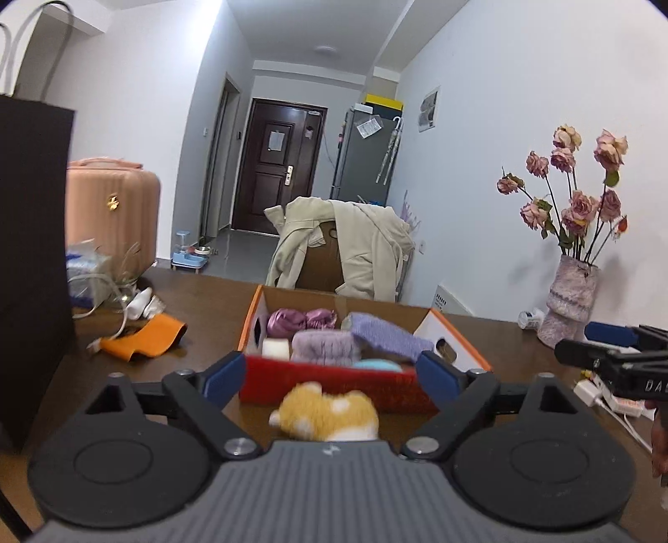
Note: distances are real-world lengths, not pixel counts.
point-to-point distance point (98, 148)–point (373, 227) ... 283.9 cm.
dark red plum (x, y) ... Not in this picture.
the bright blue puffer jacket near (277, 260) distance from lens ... Can't see any bright blue puffer jacket.
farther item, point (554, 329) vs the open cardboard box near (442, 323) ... Point (554, 329).
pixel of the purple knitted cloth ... (388, 334)
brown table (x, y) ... (201, 300)
